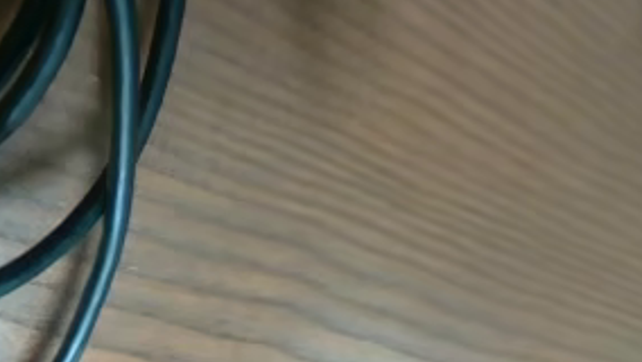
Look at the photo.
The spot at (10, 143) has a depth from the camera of 126 mm.
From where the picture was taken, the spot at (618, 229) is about 262 mm away.
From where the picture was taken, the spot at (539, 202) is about 228 mm away.
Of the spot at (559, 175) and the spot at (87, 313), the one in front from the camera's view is the spot at (87, 313).
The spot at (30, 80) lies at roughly 123 mm from the camera.
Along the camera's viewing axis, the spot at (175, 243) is 155 mm out.
